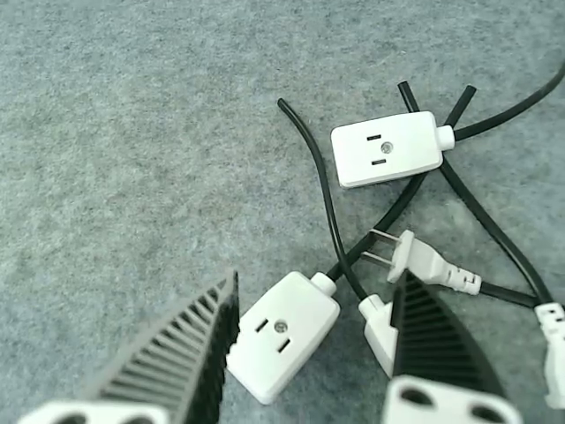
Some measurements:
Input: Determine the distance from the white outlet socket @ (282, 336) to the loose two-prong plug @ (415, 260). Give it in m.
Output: 0.068
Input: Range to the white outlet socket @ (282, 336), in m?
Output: 0.160
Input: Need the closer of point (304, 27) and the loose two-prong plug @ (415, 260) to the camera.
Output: loose two-prong plug @ (415, 260)
